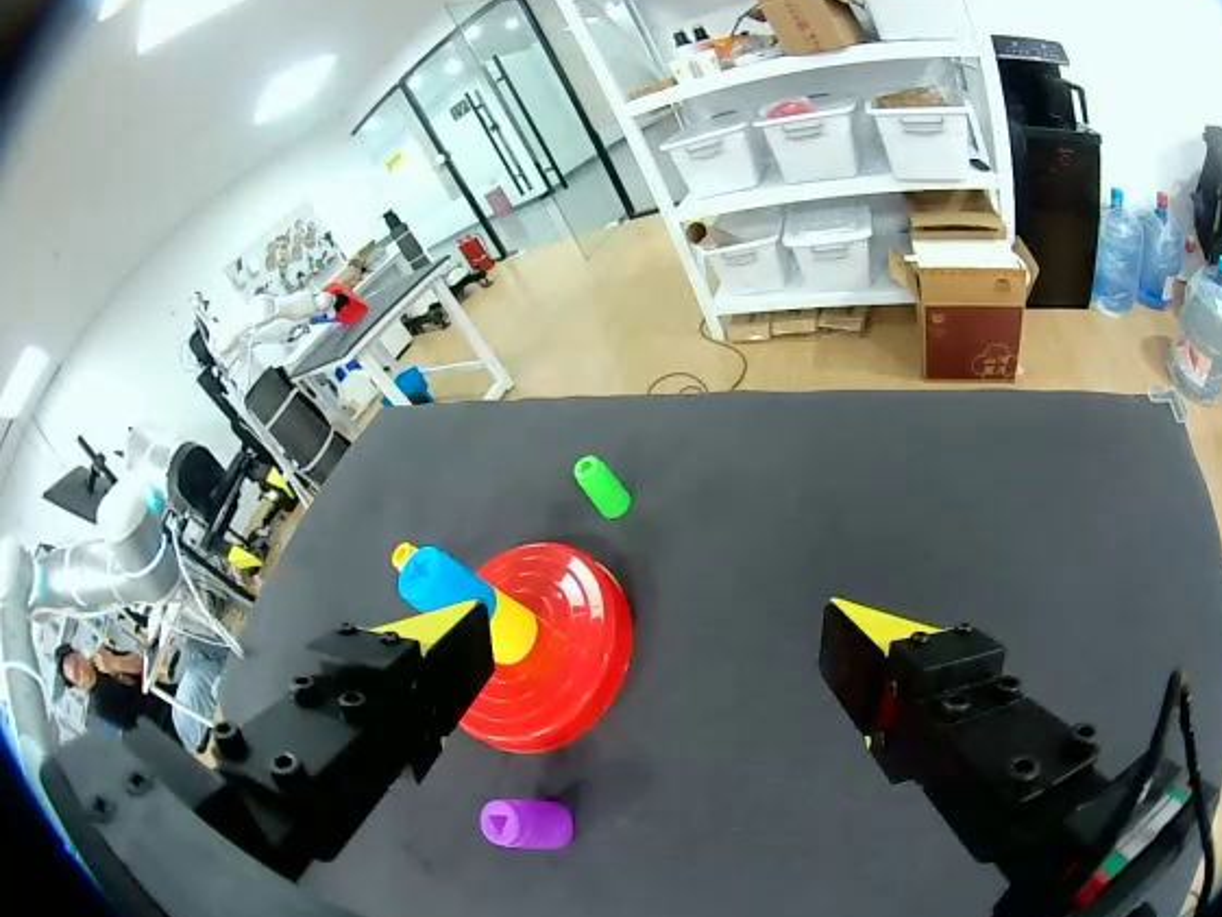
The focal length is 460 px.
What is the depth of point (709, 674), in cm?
26.7
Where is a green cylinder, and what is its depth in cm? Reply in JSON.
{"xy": [600, 484], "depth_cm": 36.4}
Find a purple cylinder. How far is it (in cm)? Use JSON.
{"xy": [528, 820], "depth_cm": 19.0}
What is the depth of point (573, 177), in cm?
372.3
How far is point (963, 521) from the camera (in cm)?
26.4
